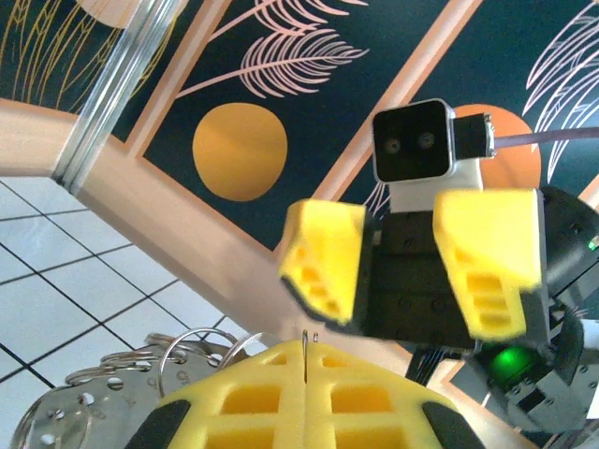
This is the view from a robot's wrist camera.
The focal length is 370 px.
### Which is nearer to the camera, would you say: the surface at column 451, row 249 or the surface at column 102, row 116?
the surface at column 451, row 249

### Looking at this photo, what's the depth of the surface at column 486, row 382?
25.6 cm

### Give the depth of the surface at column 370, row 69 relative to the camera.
61.2 cm

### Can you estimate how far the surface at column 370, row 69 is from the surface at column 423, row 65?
8.5 cm

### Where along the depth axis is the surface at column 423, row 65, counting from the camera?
59.7 cm

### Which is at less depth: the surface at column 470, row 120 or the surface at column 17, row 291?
the surface at column 470, row 120

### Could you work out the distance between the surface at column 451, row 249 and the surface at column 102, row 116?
73.1 cm

